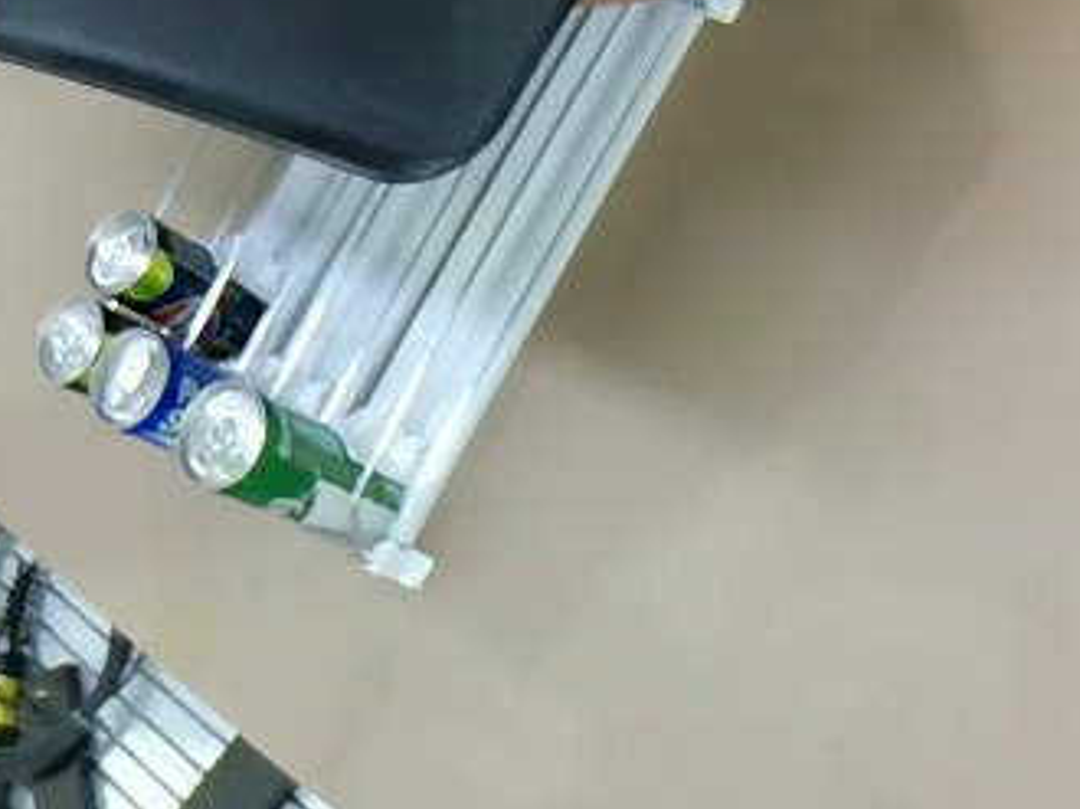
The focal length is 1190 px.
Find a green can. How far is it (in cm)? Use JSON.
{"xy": [283, 463], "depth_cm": 53.6}
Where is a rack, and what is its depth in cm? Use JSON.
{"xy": [407, 293], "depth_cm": 67.0}
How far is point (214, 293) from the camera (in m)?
0.654
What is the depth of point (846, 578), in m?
0.541
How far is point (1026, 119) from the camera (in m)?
0.541
